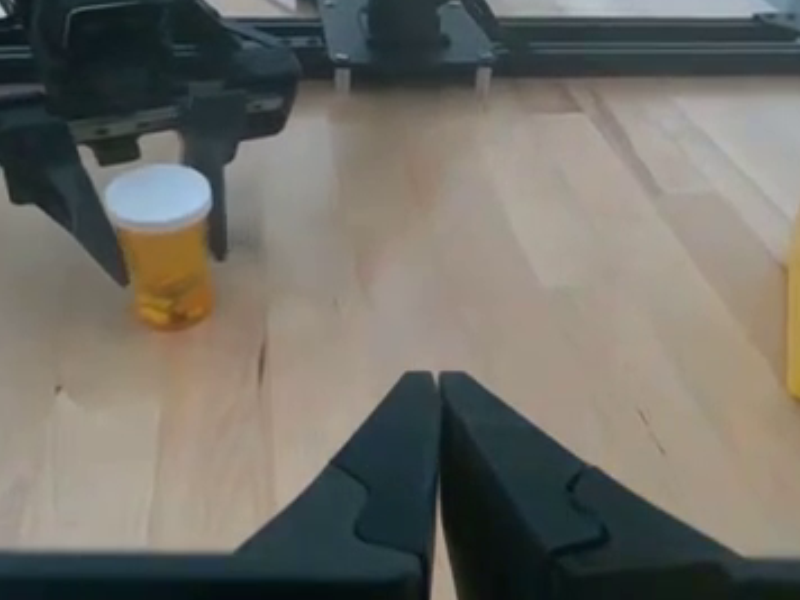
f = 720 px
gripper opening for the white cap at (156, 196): 1.7 inches
